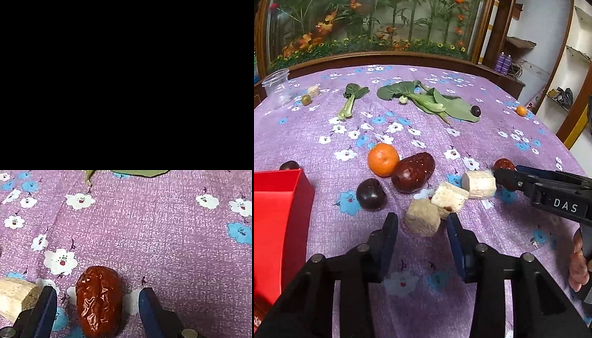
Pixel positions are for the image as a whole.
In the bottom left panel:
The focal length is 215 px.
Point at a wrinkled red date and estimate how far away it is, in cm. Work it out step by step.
Pixel: (99, 302)
Opposite edges: (76, 303), (122, 303)
Size in the image = 122 - 76 = 46 px
True size ~ 2.6 cm
Depth = focal length * true size / size in the image = 215 * 2.6 / 46 = 12.2 cm
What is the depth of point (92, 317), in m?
0.110
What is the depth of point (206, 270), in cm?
13.2
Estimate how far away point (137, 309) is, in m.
0.127
